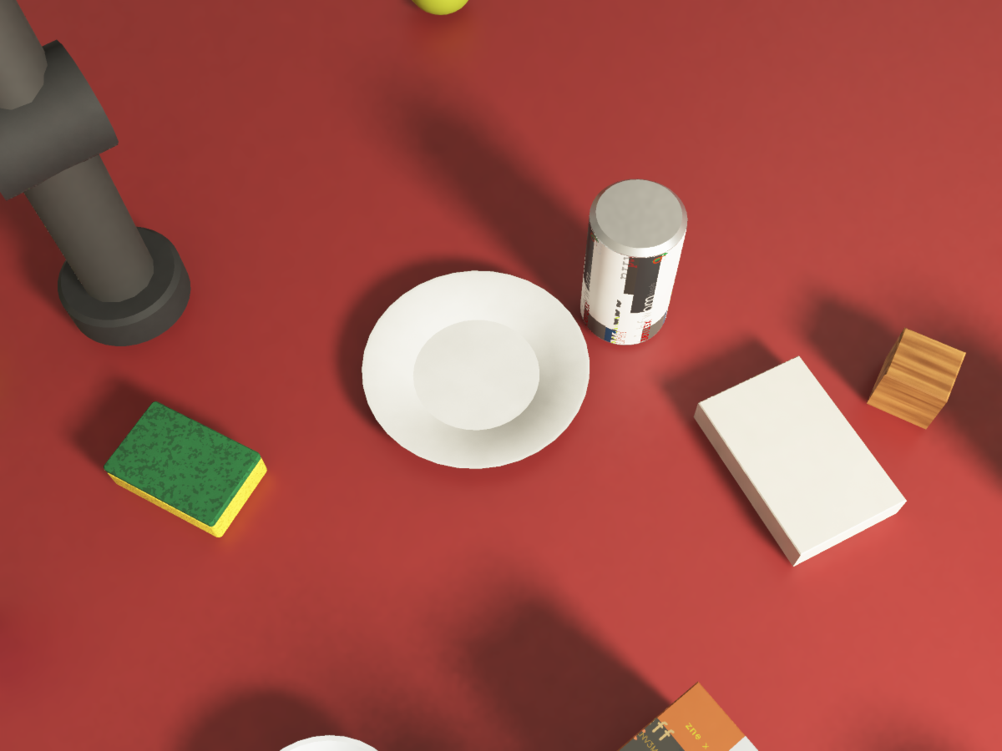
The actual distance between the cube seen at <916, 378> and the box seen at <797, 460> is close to 10.1 cm.
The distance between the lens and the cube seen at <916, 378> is 73.8 cm.
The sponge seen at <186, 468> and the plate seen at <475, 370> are 21.7 cm apart.
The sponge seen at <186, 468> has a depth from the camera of 73.0 cm.
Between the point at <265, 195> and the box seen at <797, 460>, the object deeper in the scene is the point at <265, 195>.
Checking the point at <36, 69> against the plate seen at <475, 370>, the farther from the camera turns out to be the plate seen at <475, 370>.
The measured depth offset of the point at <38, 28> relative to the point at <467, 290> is 16.2 cm.
